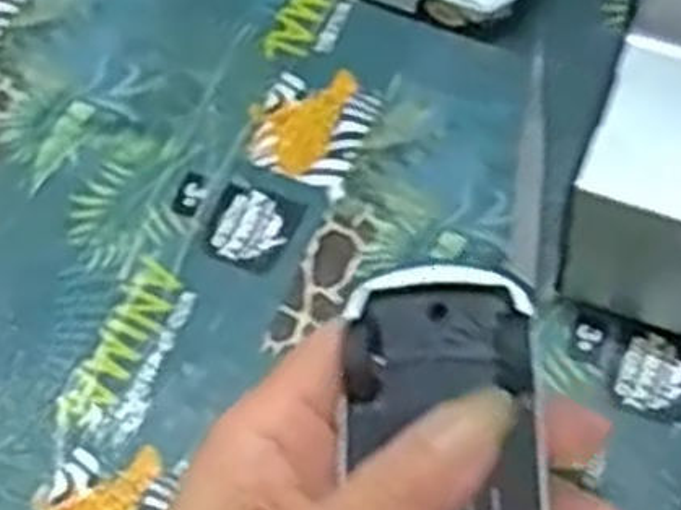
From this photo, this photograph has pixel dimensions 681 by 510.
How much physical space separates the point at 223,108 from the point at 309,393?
14.7 centimetres

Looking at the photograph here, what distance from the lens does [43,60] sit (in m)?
0.445

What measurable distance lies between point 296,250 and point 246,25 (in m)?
0.093

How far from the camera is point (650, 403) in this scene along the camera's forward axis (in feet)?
1.208

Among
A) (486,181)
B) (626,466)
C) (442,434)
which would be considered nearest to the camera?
(442,434)

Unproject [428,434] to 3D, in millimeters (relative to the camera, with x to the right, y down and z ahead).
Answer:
(22, 44, 298)

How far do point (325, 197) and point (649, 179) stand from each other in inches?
5.18

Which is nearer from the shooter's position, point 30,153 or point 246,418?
point 246,418

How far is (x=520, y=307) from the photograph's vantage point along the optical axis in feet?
1.017

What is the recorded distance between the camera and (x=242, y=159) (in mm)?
418

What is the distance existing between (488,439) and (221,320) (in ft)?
0.412

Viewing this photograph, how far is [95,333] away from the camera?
0.398 meters

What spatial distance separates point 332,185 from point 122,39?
0.328 feet

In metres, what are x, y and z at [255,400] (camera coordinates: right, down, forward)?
(-0.021, 0.037, 0.317)

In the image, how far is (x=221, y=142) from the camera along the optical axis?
422 millimetres

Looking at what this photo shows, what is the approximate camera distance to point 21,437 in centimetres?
38.9

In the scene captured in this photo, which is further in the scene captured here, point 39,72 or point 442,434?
point 39,72

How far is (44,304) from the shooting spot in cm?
40.3

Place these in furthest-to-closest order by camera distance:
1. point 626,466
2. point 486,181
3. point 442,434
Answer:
1. point 486,181
2. point 626,466
3. point 442,434

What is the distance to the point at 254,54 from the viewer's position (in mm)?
435

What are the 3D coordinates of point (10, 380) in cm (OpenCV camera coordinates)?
(-10.3, 3.9, 39.5)

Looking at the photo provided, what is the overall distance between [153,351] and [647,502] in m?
0.162
